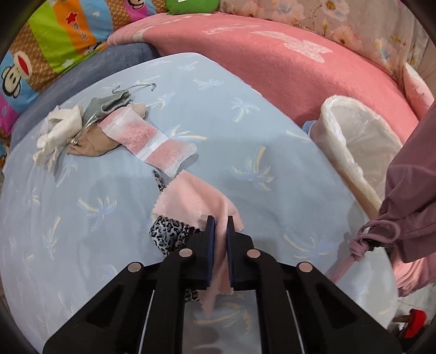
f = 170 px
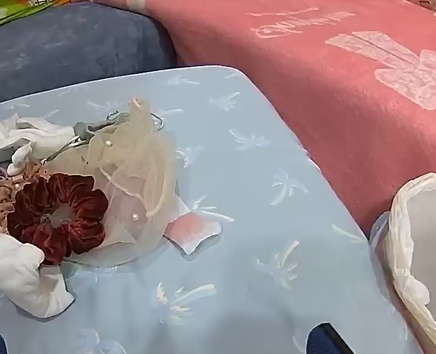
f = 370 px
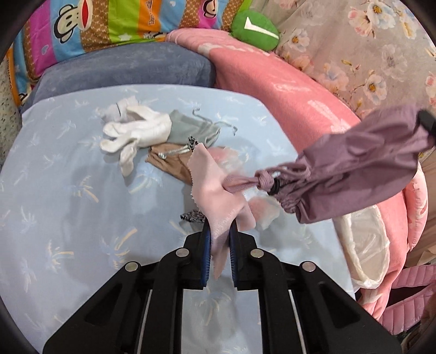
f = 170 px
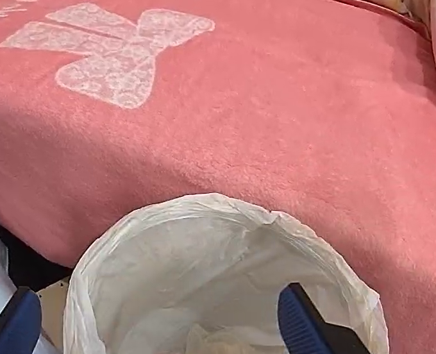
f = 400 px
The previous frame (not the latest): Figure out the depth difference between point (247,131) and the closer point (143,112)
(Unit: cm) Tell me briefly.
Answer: About 10.5 centimetres.
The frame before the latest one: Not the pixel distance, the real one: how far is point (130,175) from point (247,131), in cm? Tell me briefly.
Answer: roughly 23.0 centimetres
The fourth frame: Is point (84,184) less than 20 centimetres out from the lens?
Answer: nope
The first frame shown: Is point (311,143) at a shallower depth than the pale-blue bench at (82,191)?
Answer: nope
